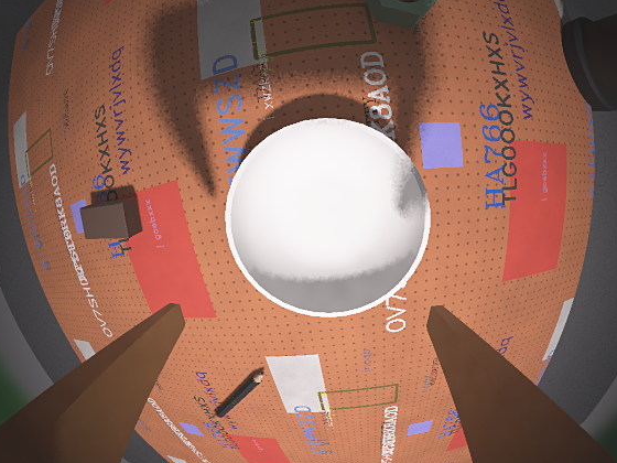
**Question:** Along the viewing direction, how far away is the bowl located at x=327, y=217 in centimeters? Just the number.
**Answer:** 15.6

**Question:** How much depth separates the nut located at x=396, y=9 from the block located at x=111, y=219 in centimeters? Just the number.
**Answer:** 5.1

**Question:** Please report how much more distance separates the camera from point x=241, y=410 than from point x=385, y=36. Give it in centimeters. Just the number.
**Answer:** 10.3

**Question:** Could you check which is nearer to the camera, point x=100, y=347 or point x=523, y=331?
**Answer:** point x=523, y=331

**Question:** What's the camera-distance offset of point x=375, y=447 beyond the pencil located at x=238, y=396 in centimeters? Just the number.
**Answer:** 3.1

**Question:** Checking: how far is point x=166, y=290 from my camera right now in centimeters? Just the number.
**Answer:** 18.7

